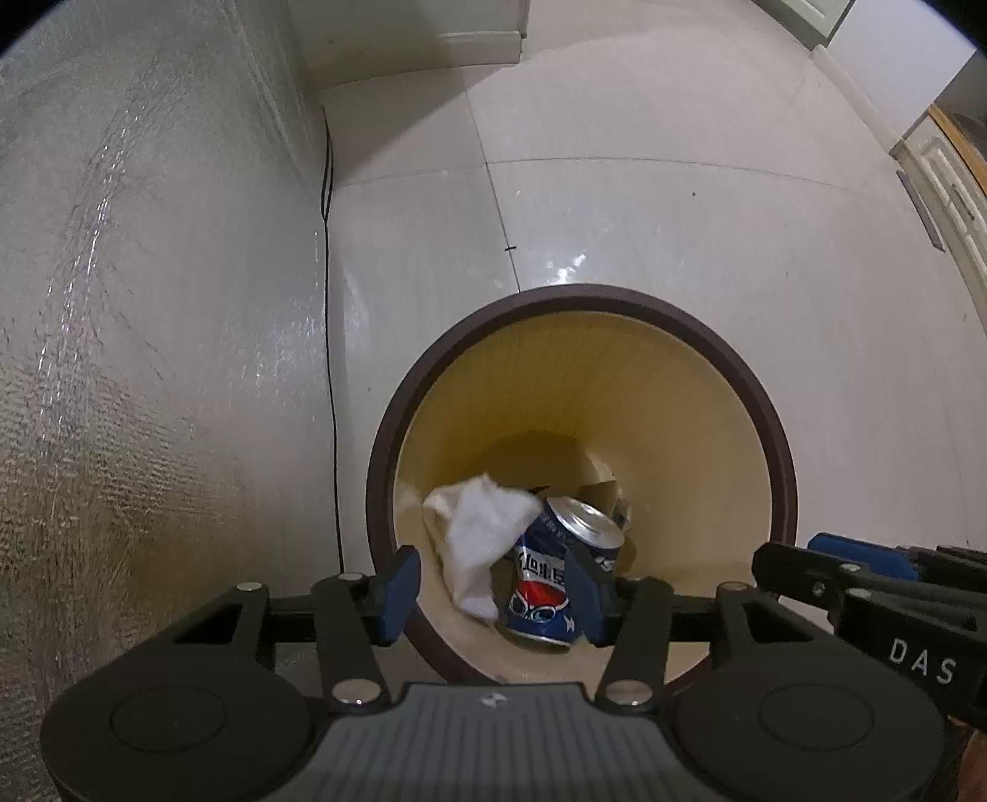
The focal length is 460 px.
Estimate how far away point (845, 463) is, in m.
0.516
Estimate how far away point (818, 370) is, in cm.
54.1
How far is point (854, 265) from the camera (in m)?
0.588
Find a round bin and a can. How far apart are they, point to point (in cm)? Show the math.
Round bin: pixel (570, 385), depth ≈ 35.9 cm
Can: pixel (540, 611), depth ≈ 30.6 cm
Gap in the image plane ≈ 16.5 cm
Depth gap = 35.9 - 30.6 = 5.3 cm
Straight-line distance = sqrt(gap in the image plane^2 + depth gap^2) = sqrt(16.5^2 + 5.3^2) = 17.3 cm
